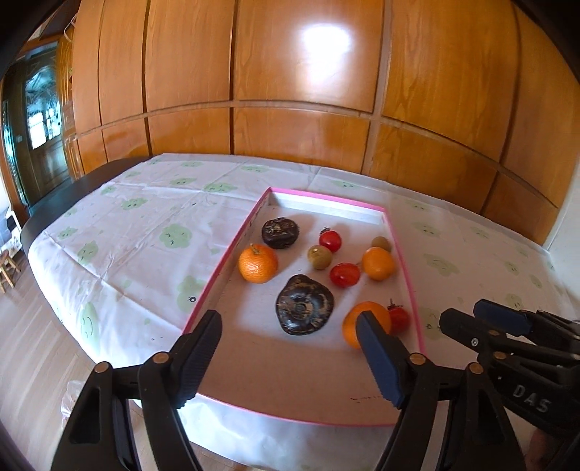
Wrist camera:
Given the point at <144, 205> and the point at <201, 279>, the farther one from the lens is the point at <144, 205>.
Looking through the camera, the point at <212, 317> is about 0.105m away.
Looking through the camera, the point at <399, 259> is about 0.241m away.
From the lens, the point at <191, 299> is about 0.208m away.
